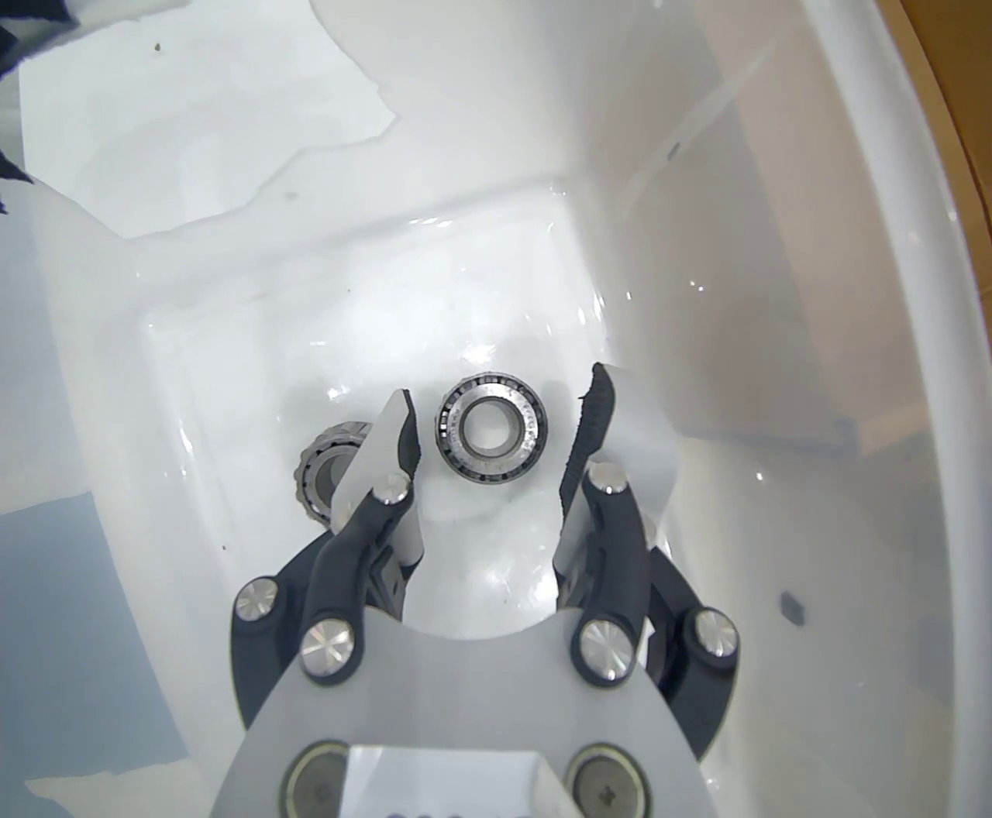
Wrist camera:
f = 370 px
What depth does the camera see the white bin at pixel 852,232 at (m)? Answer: 0.055 metres
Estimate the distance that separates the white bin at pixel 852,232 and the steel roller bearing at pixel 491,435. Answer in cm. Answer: 11.0 centimetres
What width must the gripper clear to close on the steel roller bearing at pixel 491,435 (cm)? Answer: 3.8 centimetres
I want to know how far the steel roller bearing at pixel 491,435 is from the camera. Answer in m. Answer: 0.139 metres
